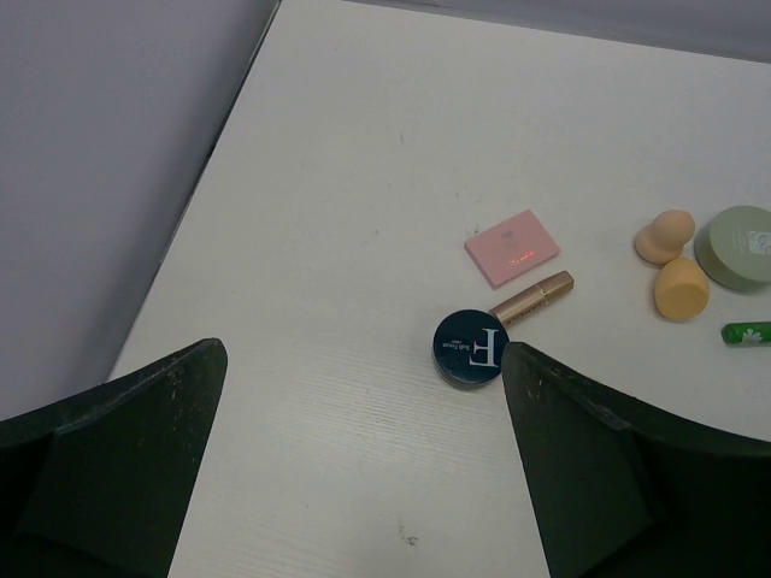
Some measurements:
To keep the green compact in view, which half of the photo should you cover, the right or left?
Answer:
left
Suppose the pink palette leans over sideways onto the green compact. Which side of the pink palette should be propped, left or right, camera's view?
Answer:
right
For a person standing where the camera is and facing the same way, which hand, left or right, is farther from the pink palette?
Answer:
left
